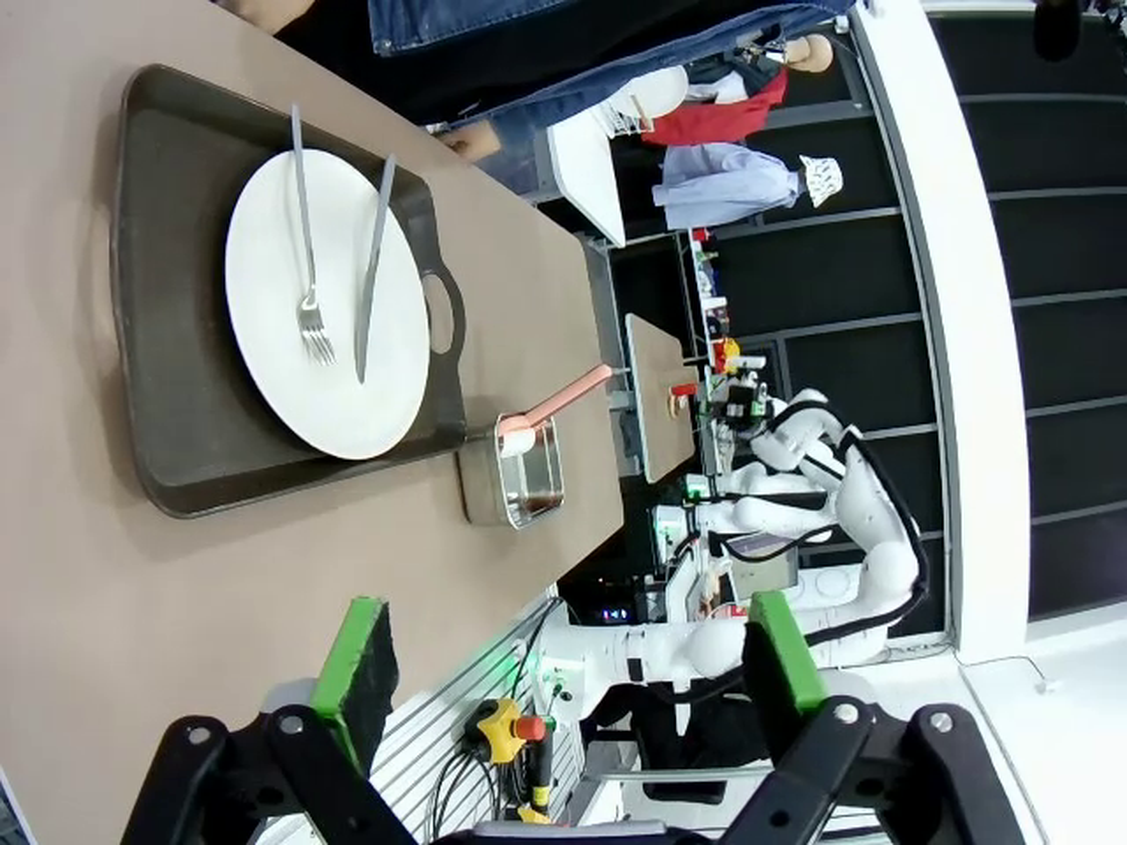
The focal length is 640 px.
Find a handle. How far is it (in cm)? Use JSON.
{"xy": [601, 374], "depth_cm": 70.5}
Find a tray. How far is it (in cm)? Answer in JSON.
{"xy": [213, 449], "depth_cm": 37.2}
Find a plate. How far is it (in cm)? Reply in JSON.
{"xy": [346, 418], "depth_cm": 48.4}
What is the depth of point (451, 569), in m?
0.639
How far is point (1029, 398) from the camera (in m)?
3.817
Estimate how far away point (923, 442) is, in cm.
428.2
